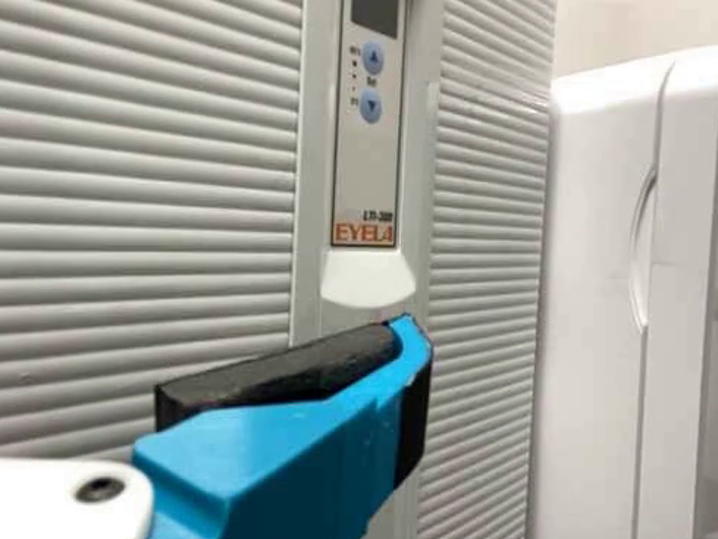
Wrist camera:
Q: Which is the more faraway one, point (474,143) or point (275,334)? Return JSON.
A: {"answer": "point (474,143)"}
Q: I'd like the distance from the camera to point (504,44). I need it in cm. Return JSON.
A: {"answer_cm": 30.6}
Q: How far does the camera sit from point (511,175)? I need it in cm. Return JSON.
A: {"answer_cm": 32.0}
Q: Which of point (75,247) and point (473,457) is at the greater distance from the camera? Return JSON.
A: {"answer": "point (473,457)"}
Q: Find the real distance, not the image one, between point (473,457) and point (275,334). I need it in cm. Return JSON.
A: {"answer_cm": 13.8}
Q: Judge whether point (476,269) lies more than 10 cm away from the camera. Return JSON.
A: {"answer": true}
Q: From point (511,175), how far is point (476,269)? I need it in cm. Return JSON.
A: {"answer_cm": 5.1}
